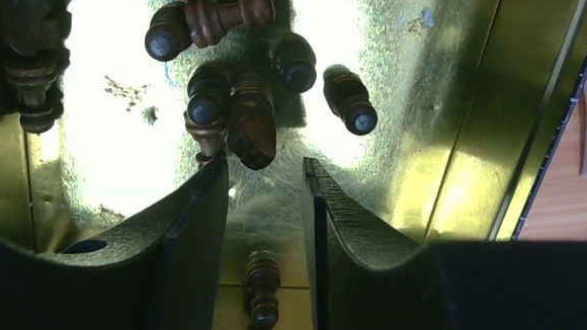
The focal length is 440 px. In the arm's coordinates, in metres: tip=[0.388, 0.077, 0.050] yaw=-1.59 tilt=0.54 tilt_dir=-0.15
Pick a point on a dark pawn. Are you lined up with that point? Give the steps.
Dark pawn: at (346, 94)
Where the gripper would land: (261, 140)
Error right in the image ≈ 0.030 m
Error up in the image ≈ 0.023 m
Image right, in the arm's axes = (cos(yaw), sin(yaw)) = (cos(-1.59), sin(-1.59)) = (-0.019, -1.000)
Image up, in the arm's axes = (-sin(yaw), cos(yaw)) = (1.000, -0.019)
Move = error right · image right + error up · image up = 0.030 · (-0.019, -1.000) + 0.023 · (1.000, -0.019) = (0.022, -0.030) m
Target = tip + move = (0.388, 0.077) + (0.022, -0.030) = (0.410, 0.047) m
Length of the move = √(0.022² + (-0.030)²) = 0.037 m
Lined up (within 0.02 m)? 0.037 ≥ 0.02, so no
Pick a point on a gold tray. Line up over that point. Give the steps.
Gold tray: at (453, 1)
Where the gripper would land: (261, 140)
Error right in the image ≈ 0.071 m
Error up in the image ≈ 0.053 m
Image right, in the arm's axes = (cos(yaw), sin(yaw)) = (cos(-1.59), sin(-1.59)) = (-0.019, -1.000)
Image up, in the arm's axes = (-sin(yaw), cos(yaw)) = (1.000, -0.019)
Move = error right · image right + error up · image up = 0.071 · (-0.019, -1.000) + 0.053 · (1.000, -0.019) = (0.052, -0.072) m
Target = tip + move = (0.388, 0.077) + (0.052, -0.072) = (0.440, 0.005) m
Length of the move = √(0.052² + (-0.072)²) = 0.089 m
Lined up before moving (within 0.02 m)? 0.089 ≥ 0.02, so no
